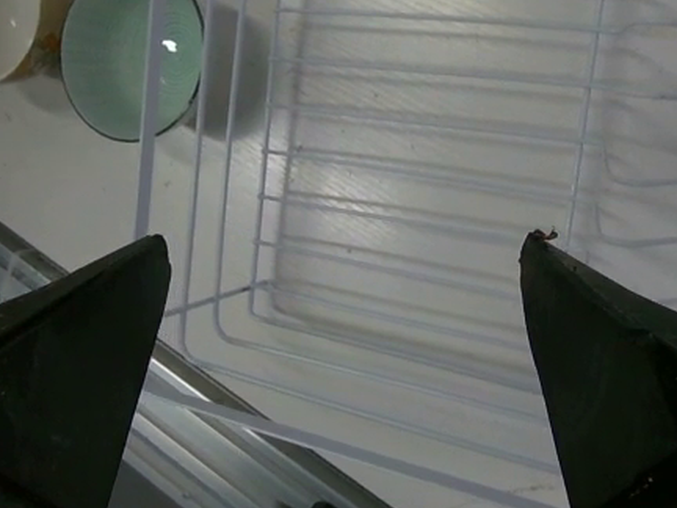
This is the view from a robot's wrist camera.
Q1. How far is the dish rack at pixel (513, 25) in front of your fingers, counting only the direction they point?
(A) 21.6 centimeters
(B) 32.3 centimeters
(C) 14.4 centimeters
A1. A

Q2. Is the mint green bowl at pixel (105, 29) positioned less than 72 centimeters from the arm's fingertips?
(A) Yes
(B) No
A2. A

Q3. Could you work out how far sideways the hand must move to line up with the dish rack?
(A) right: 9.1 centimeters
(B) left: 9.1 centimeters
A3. A

